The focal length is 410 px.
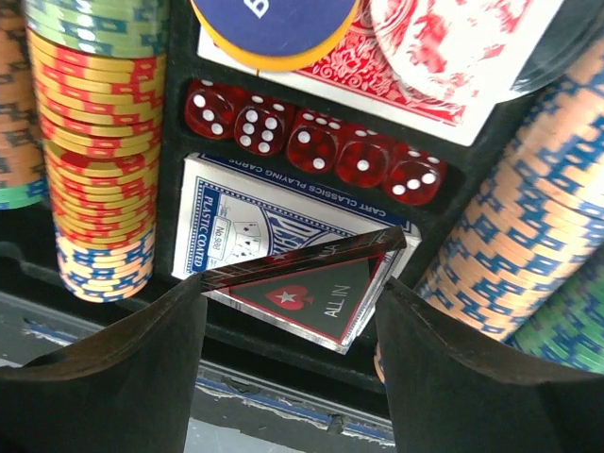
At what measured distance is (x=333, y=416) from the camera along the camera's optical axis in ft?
0.945

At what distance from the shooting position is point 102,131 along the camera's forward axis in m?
0.127

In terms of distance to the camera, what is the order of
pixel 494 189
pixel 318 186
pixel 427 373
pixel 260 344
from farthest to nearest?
pixel 260 344 > pixel 318 186 > pixel 494 189 > pixel 427 373

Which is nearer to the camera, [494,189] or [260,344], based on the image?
[494,189]

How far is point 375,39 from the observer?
0.114 metres

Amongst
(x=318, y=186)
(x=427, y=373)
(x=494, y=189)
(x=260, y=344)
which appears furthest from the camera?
(x=260, y=344)

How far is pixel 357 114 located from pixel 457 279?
0.066 metres

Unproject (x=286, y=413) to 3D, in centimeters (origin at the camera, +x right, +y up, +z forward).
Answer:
(-1.1, -13.5, 29.3)

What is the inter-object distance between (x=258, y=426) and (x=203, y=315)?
0.212 meters

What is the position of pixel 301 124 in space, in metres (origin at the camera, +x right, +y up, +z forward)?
(0.000, 0.034, 0.138)

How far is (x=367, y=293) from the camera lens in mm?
141

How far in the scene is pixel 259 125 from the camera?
0.140m

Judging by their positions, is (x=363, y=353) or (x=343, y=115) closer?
(x=343, y=115)

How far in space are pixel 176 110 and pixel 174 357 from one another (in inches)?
3.22

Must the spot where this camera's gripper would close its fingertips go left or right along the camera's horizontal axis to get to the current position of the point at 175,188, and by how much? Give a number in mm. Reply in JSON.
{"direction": "left", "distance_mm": 46}

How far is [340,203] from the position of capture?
15.4cm

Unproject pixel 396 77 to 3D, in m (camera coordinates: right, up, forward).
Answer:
(0.028, 0.043, 0.120)

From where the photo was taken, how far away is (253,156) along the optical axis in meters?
0.151

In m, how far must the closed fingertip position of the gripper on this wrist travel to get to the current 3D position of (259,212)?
0.030

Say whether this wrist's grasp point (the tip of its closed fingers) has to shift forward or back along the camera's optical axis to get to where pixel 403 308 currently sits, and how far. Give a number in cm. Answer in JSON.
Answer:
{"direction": "back", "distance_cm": 3.7}

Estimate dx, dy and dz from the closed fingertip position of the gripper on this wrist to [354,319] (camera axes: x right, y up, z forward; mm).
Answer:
(23, -14, 1)

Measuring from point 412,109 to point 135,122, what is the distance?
0.286 feet

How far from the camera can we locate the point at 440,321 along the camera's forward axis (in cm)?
9.8

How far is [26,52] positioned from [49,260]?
0.091m

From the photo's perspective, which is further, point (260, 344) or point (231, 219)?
point (260, 344)

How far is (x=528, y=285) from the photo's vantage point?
13.0 cm

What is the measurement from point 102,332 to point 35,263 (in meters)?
0.117
